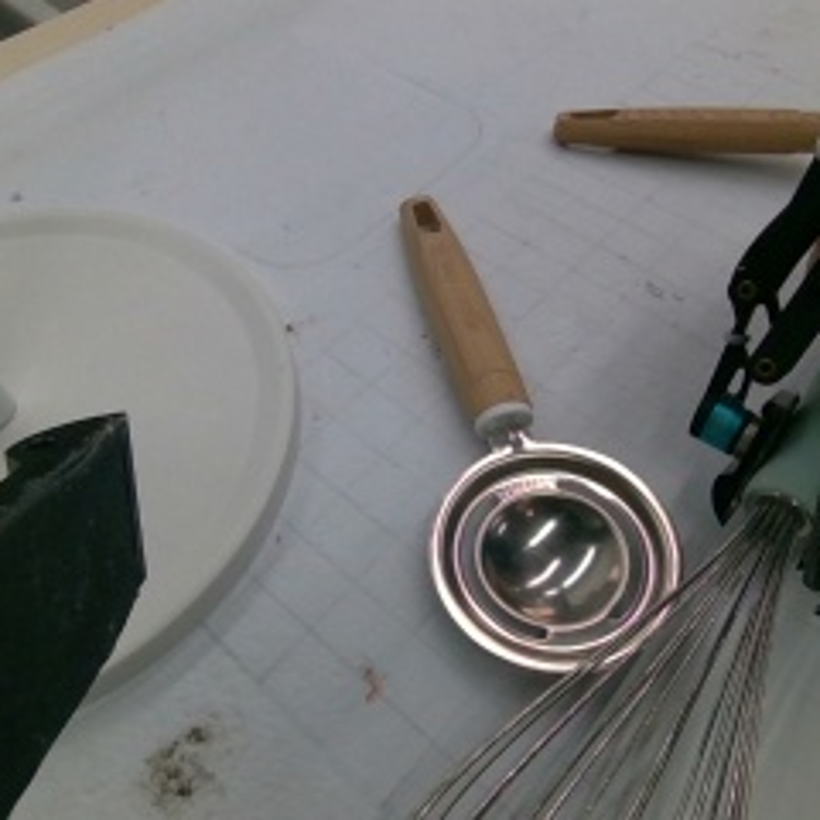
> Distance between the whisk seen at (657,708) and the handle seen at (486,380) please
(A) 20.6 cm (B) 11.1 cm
(B)
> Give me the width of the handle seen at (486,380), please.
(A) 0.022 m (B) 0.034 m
(A)
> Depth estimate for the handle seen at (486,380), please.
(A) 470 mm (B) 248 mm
(B)
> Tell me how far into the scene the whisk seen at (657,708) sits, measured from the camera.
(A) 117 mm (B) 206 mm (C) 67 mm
(B)
